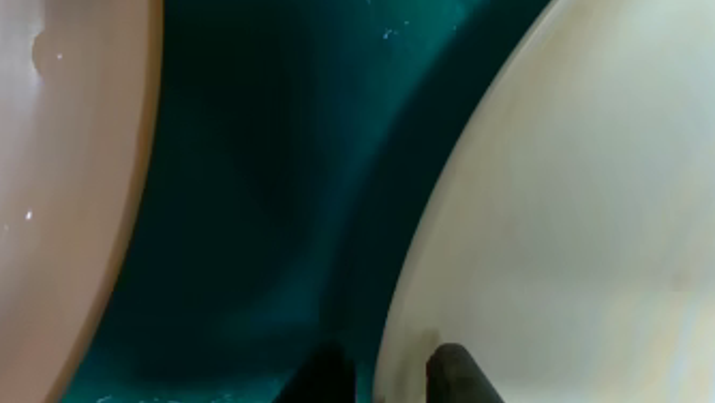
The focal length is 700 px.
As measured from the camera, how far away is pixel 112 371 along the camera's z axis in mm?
106

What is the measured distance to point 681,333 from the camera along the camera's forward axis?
0.11 meters

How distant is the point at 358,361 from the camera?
4.23 inches

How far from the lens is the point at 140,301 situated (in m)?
0.10

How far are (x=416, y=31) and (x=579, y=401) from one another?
0.06 meters

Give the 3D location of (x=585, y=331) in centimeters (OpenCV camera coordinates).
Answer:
(3.4, 1.9, 10.4)

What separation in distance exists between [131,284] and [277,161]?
0.03m

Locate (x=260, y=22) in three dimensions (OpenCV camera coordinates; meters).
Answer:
(-0.013, -0.024, 0.093)

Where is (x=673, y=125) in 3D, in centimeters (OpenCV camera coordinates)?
(4.5, -1.1, 9.7)

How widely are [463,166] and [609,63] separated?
0.03 metres

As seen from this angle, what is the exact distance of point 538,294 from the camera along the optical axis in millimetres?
103

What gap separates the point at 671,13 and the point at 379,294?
0.06 m

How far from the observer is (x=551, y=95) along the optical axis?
0.313 ft

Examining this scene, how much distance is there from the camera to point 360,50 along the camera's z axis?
0.10m

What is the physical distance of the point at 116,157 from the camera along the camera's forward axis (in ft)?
0.31

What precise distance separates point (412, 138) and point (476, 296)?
0.082 feet

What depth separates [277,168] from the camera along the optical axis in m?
0.10

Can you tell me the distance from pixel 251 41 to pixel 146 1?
0.047 ft
